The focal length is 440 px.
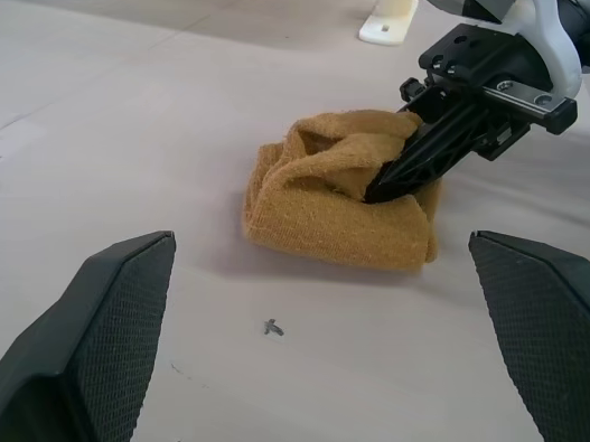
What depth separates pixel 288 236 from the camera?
0.596 feet

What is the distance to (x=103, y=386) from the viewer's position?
65 millimetres

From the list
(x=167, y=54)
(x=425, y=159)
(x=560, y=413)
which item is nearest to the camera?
(x=560, y=413)

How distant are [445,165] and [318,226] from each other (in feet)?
0.211

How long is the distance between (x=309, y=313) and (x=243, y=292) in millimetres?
27

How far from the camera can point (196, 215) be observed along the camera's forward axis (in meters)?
0.202

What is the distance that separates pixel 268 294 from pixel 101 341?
10.8cm

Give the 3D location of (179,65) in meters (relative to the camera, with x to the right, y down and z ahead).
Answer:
(-0.088, -0.119, 0.332)

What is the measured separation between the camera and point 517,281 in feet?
0.275

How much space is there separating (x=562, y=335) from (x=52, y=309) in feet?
0.263

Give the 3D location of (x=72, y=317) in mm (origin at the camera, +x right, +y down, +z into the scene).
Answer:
(-33, 14, 65)

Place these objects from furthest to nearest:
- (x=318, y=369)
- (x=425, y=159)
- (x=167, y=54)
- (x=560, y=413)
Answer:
(x=167, y=54) > (x=425, y=159) > (x=318, y=369) > (x=560, y=413)

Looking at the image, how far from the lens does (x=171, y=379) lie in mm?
143

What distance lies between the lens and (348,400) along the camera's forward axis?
142 millimetres

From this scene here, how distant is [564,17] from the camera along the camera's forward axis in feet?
0.644

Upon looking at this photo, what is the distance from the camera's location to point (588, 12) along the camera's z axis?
0.650 ft

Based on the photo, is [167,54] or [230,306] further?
[167,54]

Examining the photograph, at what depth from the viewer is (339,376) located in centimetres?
14.8

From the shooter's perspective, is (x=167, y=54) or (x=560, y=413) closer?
(x=560, y=413)

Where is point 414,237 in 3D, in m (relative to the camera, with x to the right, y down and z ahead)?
(0.050, 0.007, 0.185)

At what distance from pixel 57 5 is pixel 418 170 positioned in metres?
0.417

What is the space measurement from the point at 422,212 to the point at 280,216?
62 millimetres

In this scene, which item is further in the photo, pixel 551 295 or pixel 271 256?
pixel 271 256
